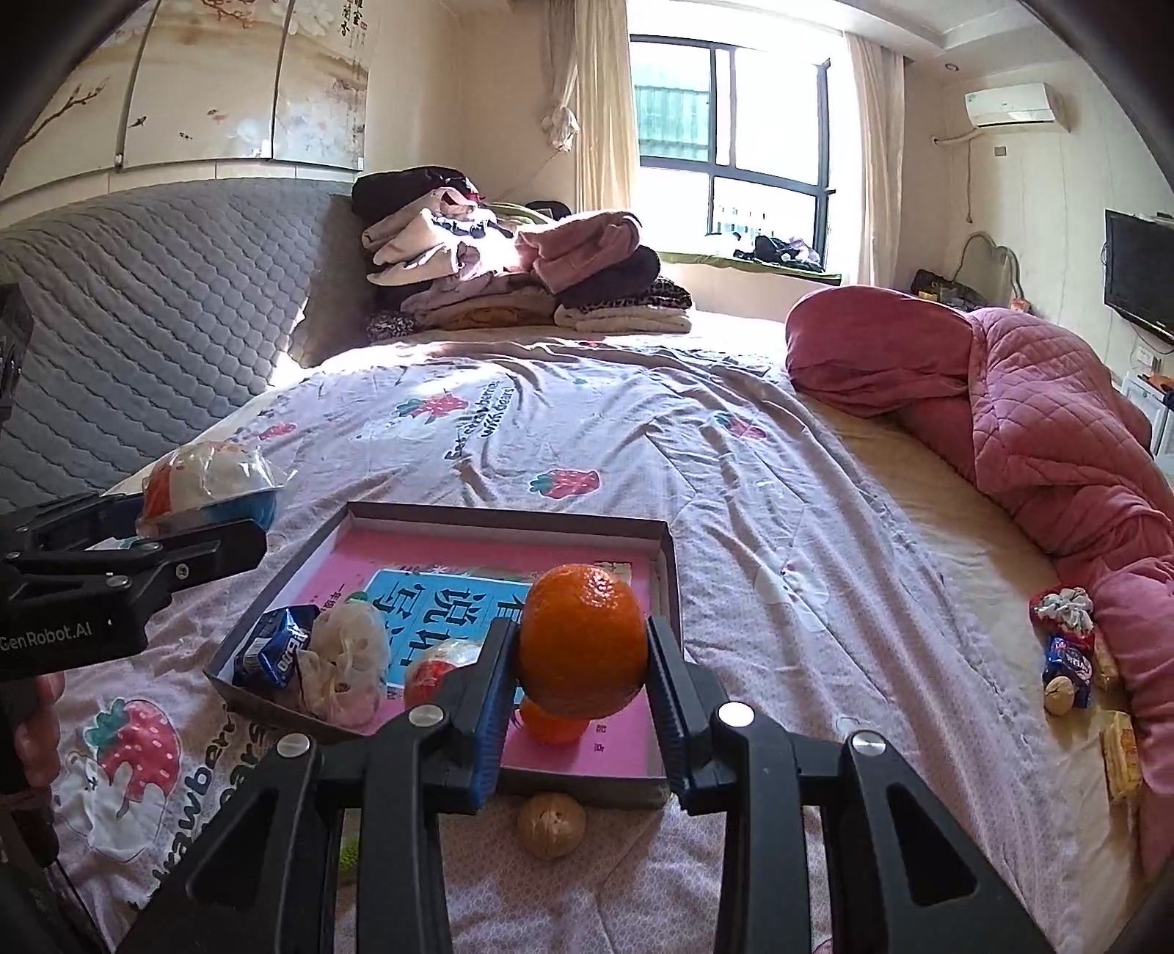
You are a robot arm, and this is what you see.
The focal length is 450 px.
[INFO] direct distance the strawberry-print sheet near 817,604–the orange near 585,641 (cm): 28.7
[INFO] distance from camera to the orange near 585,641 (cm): 10.0
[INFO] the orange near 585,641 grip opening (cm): 3.1
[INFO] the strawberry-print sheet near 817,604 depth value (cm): 31.6
